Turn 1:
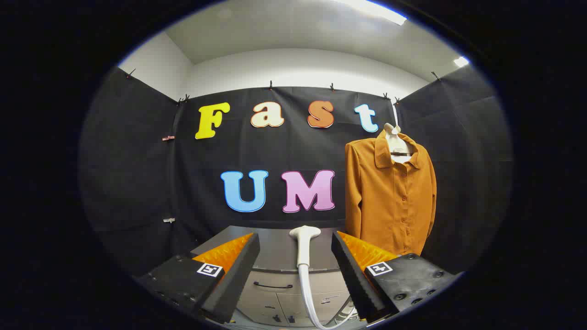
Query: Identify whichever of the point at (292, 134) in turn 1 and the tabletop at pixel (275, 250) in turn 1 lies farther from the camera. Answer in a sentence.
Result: Of the point at (292, 134) in turn 1 and the tabletop at pixel (275, 250) in turn 1, the camera is farther from the point at (292, 134) in turn 1.
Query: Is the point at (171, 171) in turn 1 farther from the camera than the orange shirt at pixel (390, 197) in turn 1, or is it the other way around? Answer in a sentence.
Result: Between the point at (171, 171) in turn 1 and the orange shirt at pixel (390, 197) in turn 1, the more distant from the lens is the point at (171, 171) in turn 1.
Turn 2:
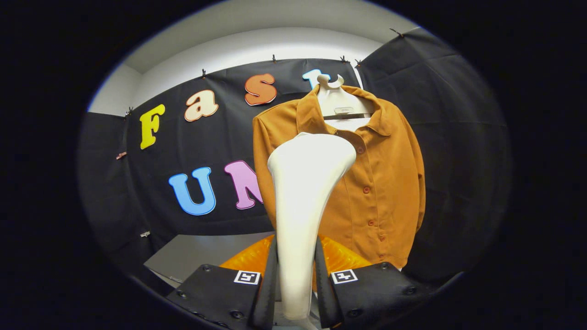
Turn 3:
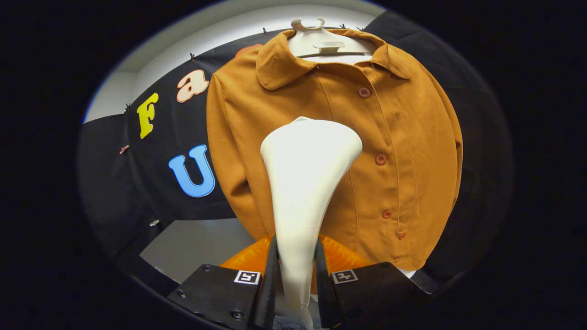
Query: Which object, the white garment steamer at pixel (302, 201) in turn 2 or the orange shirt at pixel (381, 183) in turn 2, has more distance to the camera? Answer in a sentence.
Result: Of the white garment steamer at pixel (302, 201) in turn 2 and the orange shirt at pixel (381, 183) in turn 2, the one farther from the camera is the orange shirt.
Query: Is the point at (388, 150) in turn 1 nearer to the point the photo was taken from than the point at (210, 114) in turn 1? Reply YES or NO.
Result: YES.
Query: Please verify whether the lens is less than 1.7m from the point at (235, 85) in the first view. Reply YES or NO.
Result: YES.
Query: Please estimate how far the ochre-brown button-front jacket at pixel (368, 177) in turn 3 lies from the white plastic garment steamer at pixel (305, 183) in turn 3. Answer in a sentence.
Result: The vector from the ochre-brown button-front jacket at pixel (368, 177) in turn 3 to the white plastic garment steamer at pixel (305, 183) in turn 3 has a length of 0.121m.
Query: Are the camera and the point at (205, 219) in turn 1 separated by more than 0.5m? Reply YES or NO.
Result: YES.
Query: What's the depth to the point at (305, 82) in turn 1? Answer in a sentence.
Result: From the look of it, the point at (305, 82) in turn 1 is 1.089m from the camera.
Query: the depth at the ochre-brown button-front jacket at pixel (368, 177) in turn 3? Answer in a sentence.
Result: The ochre-brown button-front jacket at pixel (368, 177) in turn 3 has a depth from the camera of 0.197m.
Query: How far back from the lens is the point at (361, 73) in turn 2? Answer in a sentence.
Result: In camera coordinates, the point at (361, 73) in turn 2 has a depth of 0.949m.
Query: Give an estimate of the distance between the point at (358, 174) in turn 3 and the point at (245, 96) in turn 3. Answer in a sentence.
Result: distance from the point at (358, 174) in turn 3 to the point at (245, 96) in turn 3 is roughly 0.203m
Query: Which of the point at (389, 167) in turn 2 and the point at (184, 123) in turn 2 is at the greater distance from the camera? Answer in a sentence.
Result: Of the two, the point at (389, 167) in turn 2 and the point at (184, 123) in turn 2, the farther is the point at (184, 123) in turn 2.
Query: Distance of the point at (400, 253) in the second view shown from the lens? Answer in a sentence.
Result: In camera coordinates, the point at (400, 253) in the second view shown has a depth of 0.309m.
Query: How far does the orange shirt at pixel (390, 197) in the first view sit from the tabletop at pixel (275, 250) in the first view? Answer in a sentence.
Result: distance from the tabletop at pixel (275, 250) in the first view to the orange shirt at pixel (390, 197) in the first view is roughly 0.459m
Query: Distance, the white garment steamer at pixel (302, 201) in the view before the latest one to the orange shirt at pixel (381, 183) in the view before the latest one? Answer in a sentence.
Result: A string stretched from the white garment steamer at pixel (302, 201) in the view before the latest one to the orange shirt at pixel (381, 183) in the view before the latest one would measure 0.292m.
